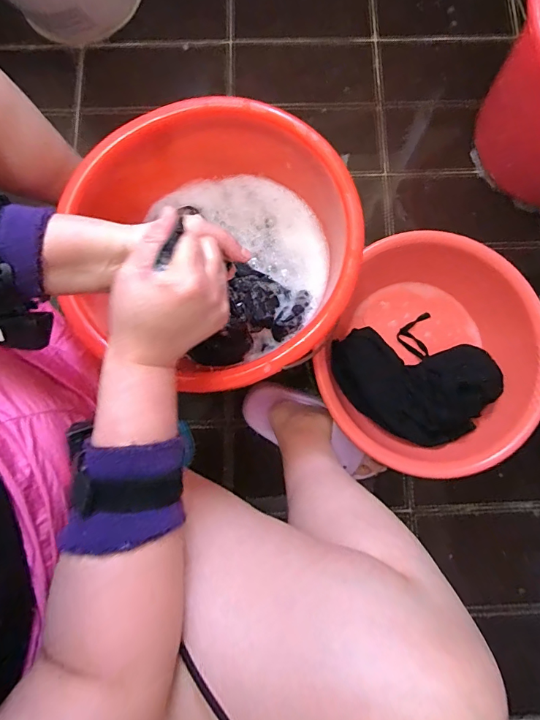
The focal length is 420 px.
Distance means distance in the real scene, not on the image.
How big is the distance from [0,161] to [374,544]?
562mm

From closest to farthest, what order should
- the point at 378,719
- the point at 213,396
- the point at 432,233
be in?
1. the point at 378,719
2. the point at 432,233
3. the point at 213,396

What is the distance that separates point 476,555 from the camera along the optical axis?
0.728 meters

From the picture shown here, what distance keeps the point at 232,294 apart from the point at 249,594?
361mm

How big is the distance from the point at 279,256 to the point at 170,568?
0.416m

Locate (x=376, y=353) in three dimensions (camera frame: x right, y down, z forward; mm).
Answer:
(187, -22, 702)

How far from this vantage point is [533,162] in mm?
648

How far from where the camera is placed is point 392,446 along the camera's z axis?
64.9cm

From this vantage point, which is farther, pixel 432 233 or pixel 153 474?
pixel 432 233

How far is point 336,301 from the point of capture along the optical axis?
1.493ft

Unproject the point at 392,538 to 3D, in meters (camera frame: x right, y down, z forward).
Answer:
(0.115, 0.151, 0.404)

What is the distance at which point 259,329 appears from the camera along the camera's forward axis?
600 mm

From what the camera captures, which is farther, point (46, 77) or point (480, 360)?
point (46, 77)

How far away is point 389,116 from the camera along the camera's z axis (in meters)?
0.735

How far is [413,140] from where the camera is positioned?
29.22 inches

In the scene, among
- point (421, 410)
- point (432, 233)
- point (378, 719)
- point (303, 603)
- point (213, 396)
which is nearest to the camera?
point (378, 719)

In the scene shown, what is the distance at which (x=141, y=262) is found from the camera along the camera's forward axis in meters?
0.312

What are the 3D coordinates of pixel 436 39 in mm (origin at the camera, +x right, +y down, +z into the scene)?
(355, -683, 734)

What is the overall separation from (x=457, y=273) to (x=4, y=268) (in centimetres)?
60.6

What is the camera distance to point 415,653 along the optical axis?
313 millimetres

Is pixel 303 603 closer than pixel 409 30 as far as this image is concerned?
Yes

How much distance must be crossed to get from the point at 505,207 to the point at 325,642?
0.757m

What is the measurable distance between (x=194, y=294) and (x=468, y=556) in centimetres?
67.0
